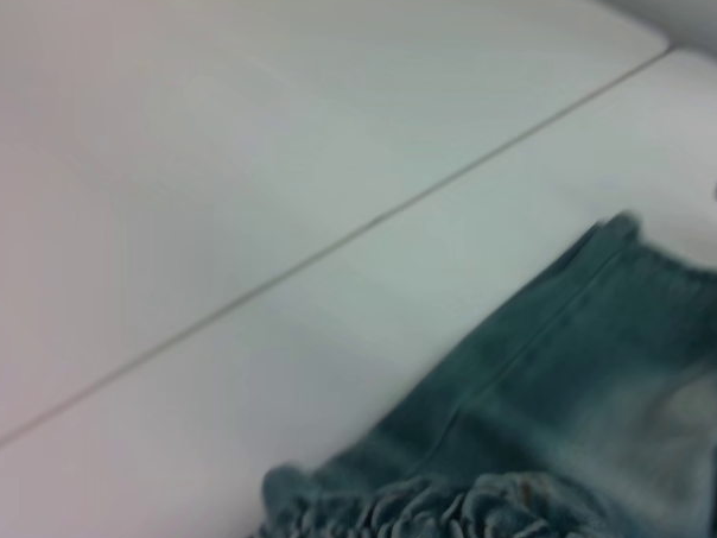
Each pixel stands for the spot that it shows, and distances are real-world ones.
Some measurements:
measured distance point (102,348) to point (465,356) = 0.223m
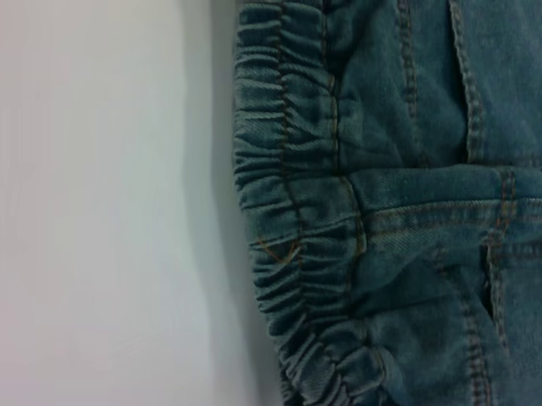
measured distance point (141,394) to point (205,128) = 0.094m
